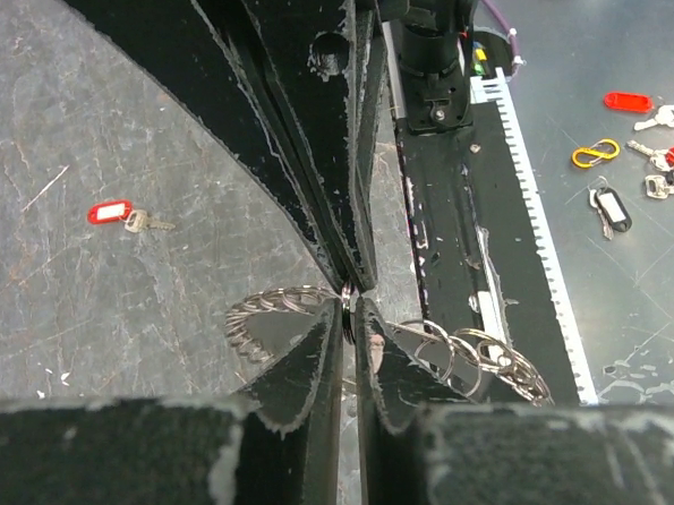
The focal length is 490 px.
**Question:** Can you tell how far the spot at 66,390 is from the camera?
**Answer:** Approximately 44.6 cm.

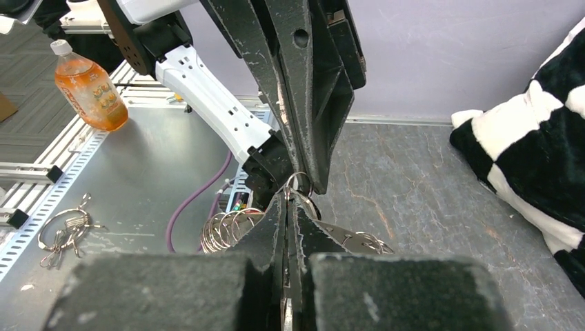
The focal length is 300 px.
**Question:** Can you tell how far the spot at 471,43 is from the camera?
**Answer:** Approximately 60.7 cm.

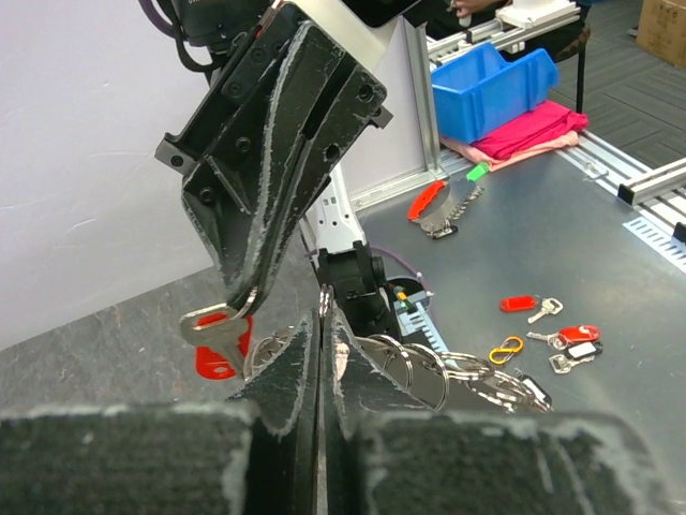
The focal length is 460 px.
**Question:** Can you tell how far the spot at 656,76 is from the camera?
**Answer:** Approximately 245.8 cm.

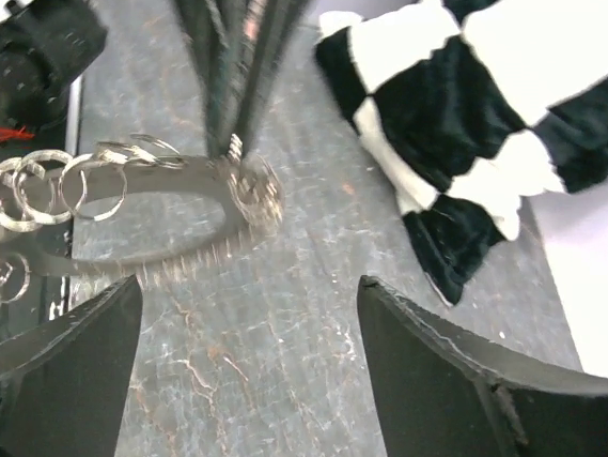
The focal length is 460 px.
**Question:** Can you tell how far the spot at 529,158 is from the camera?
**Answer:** Approximately 57.2 cm.

